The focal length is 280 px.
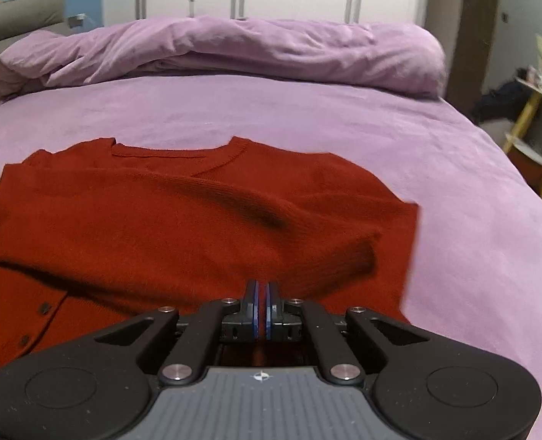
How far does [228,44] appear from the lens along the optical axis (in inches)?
24.38

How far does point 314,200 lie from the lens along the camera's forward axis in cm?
22.2

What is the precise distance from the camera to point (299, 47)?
0.614m

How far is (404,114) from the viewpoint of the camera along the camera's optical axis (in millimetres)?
484

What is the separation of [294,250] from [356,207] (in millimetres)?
69

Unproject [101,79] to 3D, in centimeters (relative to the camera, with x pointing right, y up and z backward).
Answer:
(-51.9, 43.8, -69.0)

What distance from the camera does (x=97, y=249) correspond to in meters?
0.166

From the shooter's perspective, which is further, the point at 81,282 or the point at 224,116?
the point at 224,116

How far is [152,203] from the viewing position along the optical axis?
210mm

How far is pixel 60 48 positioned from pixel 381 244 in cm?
111.7

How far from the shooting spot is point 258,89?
548mm

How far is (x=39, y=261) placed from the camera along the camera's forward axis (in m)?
0.143

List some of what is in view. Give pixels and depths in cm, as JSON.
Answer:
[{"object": "bunched duvet", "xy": [220, 51], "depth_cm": 63.7}, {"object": "bed", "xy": [296, 116], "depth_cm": 42.0}, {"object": "red cardigan", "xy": [189, 223], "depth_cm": 20.1}]

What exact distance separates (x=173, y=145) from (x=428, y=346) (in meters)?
0.335

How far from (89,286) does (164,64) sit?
748 mm

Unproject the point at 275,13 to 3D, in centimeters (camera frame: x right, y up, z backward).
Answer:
(4.3, 142.5, -158.8)

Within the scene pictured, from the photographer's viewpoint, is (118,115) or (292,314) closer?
(292,314)
